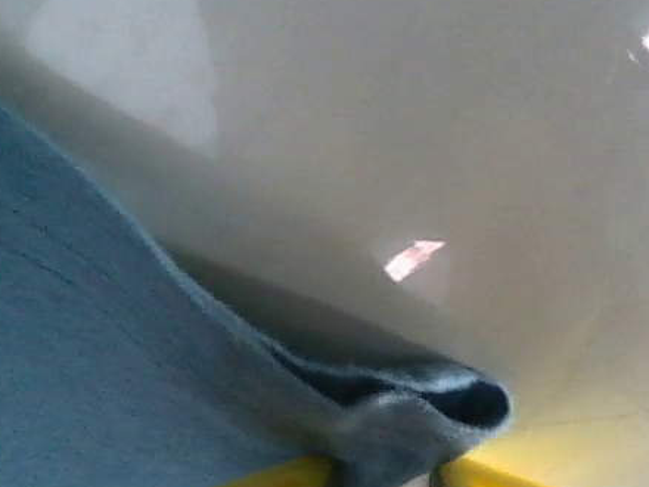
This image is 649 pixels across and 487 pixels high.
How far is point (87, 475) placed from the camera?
95 mm

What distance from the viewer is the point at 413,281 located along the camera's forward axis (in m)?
0.066

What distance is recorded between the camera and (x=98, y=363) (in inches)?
3.11

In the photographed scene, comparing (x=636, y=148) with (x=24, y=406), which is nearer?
(x=636, y=148)

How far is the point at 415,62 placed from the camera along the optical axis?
5.1 cm

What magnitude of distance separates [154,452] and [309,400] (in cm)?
3.0

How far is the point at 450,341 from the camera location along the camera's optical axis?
0.071 m

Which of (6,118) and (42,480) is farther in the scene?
(42,480)

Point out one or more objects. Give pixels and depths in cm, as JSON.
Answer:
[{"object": "t-shirt", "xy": [56, 405], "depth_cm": 8.5}]

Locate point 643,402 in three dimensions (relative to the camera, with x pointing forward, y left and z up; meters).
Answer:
(0.074, -0.043, -0.022)

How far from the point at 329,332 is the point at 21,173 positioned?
0.038 metres

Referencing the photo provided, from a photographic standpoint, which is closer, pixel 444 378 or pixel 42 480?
pixel 444 378

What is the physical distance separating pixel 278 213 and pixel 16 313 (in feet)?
0.124

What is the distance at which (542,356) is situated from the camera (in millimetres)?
71

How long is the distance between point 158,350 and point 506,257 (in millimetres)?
45

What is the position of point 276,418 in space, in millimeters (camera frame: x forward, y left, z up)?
(78, 6, -24)

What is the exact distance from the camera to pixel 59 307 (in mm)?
74

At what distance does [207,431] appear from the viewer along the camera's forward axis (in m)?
0.084
